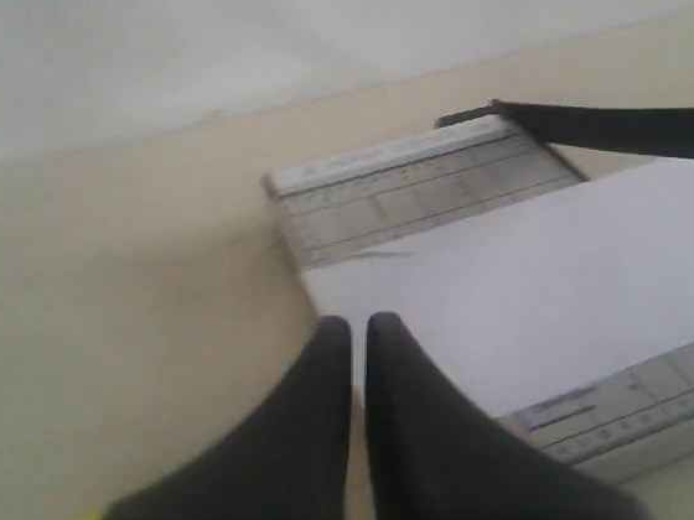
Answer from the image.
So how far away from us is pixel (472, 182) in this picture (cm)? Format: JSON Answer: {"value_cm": 37}
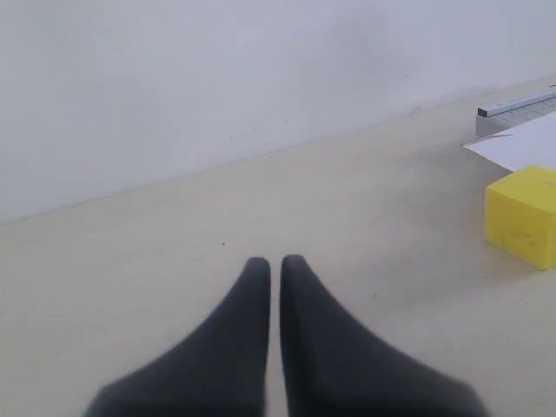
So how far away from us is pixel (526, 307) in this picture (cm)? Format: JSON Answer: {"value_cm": 34}
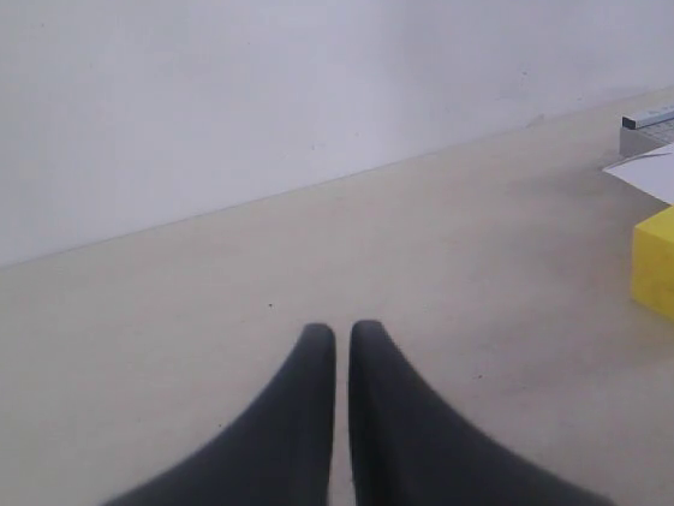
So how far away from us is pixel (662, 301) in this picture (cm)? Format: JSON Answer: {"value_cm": 39}
